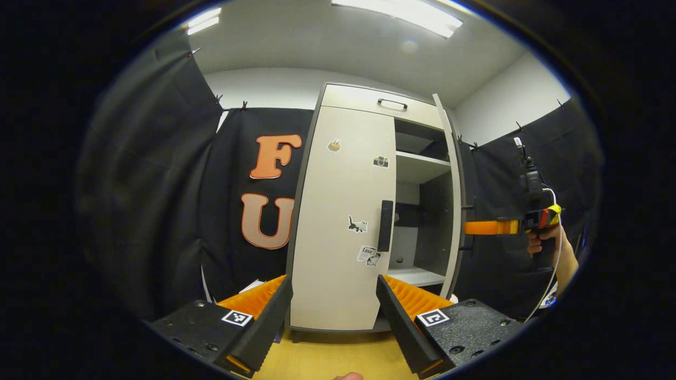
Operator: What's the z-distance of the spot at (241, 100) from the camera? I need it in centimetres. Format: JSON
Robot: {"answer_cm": 143.9}
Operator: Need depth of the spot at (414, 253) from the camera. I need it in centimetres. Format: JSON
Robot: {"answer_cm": 76.3}
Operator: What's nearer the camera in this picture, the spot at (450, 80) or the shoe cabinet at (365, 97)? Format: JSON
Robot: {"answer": "shoe cabinet at (365, 97)"}
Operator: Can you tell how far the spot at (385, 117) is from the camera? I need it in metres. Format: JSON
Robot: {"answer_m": 0.556}
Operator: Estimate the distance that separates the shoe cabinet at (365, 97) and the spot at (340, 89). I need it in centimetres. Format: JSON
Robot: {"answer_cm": 10.8}
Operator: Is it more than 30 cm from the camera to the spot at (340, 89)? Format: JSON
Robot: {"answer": true}
